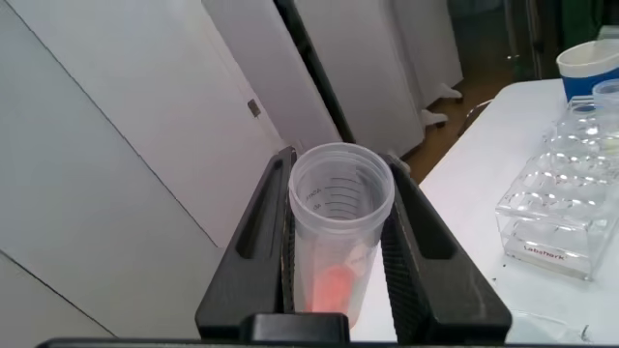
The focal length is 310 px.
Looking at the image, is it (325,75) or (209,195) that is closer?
(209,195)

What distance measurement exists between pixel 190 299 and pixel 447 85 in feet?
6.810

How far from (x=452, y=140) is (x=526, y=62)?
52.1 cm

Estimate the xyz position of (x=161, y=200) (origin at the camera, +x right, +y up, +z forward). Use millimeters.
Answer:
(-456, -88, 995)

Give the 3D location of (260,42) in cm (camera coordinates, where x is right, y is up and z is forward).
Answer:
(-13.5, 41.0, 97.6)

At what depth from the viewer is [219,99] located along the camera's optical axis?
32.17 inches

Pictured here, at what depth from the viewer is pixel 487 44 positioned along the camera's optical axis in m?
2.106

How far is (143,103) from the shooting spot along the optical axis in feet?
2.812

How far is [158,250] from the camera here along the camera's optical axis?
39.68 inches

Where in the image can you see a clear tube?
[338, 227]

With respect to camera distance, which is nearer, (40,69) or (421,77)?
(40,69)

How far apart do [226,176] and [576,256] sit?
828 millimetres

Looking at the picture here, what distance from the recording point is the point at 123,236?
3.098 feet

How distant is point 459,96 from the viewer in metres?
2.057

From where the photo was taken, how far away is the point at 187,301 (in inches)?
42.55

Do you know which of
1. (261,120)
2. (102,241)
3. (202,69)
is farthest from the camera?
(102,241)

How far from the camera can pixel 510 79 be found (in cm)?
190.2

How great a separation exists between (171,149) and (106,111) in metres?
0.202
